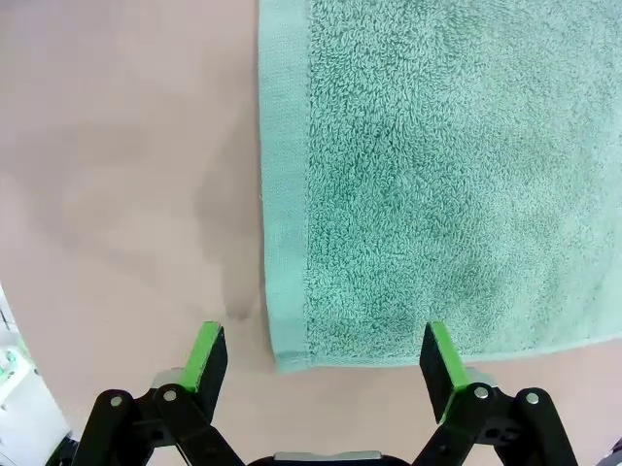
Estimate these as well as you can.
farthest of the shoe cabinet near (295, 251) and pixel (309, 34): No shoe cabinet visible
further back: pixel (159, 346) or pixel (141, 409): pixel (159, 346)
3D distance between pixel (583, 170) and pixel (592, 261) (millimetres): 55
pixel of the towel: (437, 175)
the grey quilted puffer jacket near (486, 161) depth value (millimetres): Grey quilted puffer jacket not visible
